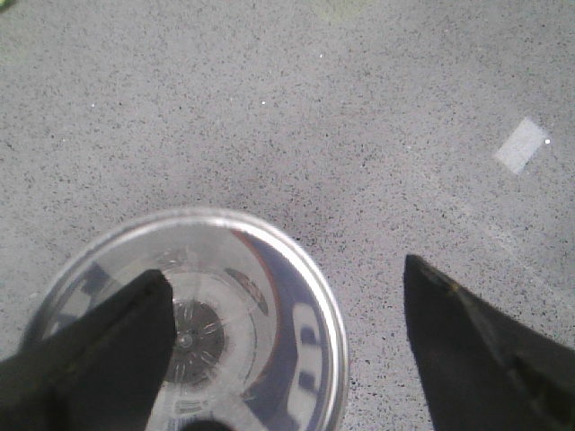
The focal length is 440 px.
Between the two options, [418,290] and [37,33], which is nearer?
[418,290]

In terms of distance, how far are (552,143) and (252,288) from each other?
301mm

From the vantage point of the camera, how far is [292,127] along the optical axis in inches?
14.42

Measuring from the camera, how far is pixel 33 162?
0.33m

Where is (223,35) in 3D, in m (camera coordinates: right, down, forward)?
(-0.057, -0.140, 0.388)

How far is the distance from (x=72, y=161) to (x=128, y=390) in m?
0.28

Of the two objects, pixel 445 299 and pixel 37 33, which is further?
pixel 37 33

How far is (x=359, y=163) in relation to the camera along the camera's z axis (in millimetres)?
365

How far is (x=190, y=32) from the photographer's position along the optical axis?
0.38 meters

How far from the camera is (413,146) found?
37.8 cm

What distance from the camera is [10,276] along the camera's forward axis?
11.68 inches

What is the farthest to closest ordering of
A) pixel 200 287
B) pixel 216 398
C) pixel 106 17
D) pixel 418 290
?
1. pixel 106 17
2. pixel 200 287
3. pixel 216 398
4. pixel 418 290

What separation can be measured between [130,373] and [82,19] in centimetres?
36.6

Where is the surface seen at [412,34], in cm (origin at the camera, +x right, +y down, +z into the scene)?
(11.8, -15.3, 42.1)

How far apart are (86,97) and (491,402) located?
1.158 ft

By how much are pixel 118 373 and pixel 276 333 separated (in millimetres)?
230

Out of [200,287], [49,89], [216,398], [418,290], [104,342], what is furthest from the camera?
[49,89]

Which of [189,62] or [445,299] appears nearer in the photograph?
[445,299]

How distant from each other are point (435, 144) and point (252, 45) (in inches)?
7.15

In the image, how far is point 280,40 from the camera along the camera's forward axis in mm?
395

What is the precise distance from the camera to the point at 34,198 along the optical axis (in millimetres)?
316

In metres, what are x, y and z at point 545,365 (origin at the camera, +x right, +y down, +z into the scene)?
(0.039, 0.026, 0.068)

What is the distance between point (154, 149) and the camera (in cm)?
34.2
